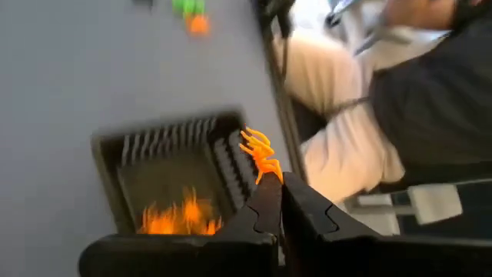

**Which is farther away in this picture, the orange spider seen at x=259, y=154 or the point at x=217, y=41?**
The point at x=217, y=41, I'd say.

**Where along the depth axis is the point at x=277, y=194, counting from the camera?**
The depth is 81 mm.

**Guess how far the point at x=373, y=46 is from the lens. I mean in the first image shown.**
The depth is 867 mm.

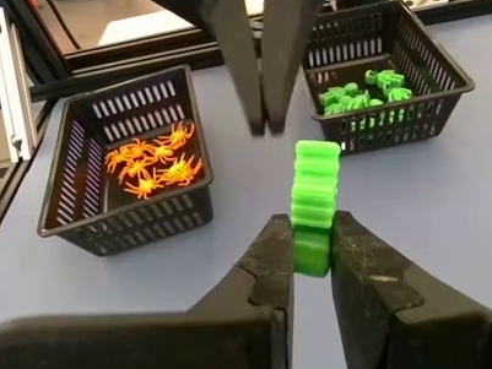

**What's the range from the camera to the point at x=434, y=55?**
297 mm, roughly.

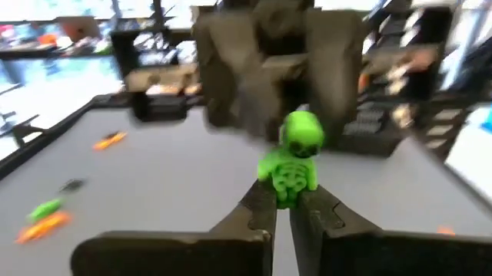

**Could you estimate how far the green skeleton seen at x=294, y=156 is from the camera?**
Looks like 87 mm.

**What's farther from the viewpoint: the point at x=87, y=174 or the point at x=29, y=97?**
The point at x=29, y=97 is more distant.

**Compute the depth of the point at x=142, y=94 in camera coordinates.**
The camera is 151 mm from the point at x=142, y=94.

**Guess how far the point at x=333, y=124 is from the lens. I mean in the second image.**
It's about 274 mm away.

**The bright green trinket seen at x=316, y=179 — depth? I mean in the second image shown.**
98 mm or so.

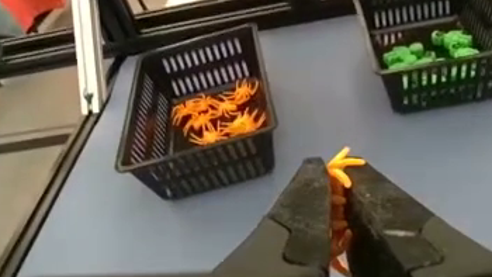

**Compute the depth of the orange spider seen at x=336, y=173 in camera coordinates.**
I'd estimate 94 mm.

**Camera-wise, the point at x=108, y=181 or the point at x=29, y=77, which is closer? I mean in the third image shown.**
The point at x=108, y=181 is nearer.

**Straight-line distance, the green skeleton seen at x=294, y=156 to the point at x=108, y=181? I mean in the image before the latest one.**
It's about 388 mm.

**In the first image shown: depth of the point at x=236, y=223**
The depth is 63 mm.

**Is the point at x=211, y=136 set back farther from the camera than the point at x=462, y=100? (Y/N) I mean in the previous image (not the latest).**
N

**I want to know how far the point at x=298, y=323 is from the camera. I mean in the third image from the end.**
The camera is 231 mm from the point at x=298, y=323.

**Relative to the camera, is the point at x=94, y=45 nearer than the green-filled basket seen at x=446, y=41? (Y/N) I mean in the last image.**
N

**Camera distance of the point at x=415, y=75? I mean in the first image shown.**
Roughly 679 mm from the viewpoint.

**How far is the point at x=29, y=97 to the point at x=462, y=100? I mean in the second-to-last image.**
Just about 3725 mm.

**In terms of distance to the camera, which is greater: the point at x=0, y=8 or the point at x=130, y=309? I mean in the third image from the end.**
That's the point at x=0, y=8.

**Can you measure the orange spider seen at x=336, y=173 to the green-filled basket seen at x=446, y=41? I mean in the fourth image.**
340 mm

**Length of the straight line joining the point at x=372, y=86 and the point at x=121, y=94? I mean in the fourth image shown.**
Straight line: 261 mm.

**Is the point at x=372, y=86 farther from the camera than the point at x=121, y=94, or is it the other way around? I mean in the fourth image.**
My answer is the point at x=121, y=94.

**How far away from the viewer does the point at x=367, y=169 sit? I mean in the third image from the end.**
Looks like 297 mm.

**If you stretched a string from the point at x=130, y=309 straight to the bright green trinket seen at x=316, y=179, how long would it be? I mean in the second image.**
I get 205 mm.

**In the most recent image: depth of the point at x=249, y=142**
About 306 mm.

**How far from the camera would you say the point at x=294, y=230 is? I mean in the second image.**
About 99 mm.

